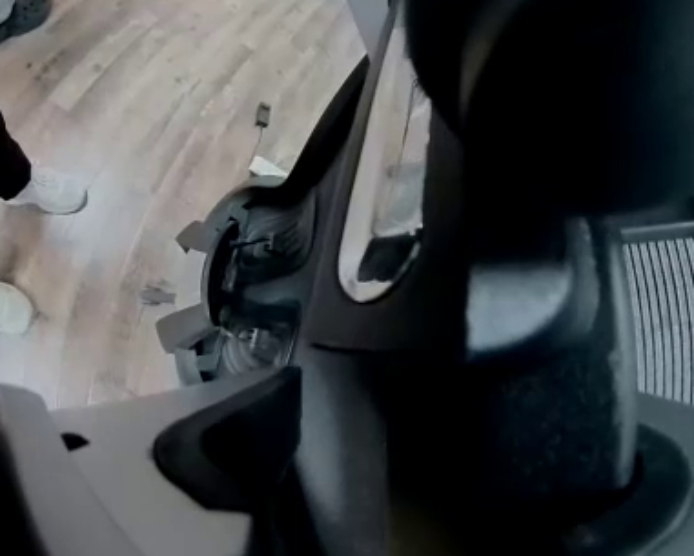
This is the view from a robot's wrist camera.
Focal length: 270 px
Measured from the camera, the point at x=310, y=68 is 1.077 metres away.
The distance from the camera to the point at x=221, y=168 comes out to 0.879 metres.
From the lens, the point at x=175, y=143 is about 0.792 metres away.
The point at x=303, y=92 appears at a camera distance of 1.053 metres.
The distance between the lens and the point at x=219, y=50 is 0.845 metres.
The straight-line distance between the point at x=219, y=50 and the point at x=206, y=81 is 0.164 metres.
